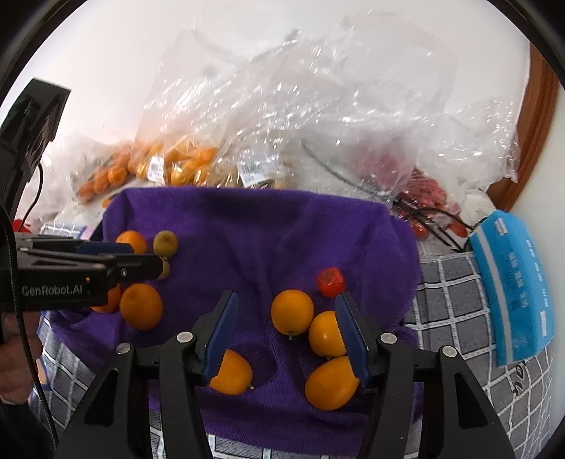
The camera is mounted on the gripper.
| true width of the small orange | 3.1 centimeters |
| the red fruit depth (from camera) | 16.1 centimeters |
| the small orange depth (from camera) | 14.3 centimeters |
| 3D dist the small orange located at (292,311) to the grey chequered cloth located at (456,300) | 16.0 centimeters |
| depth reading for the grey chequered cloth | 15.7 centimeters |
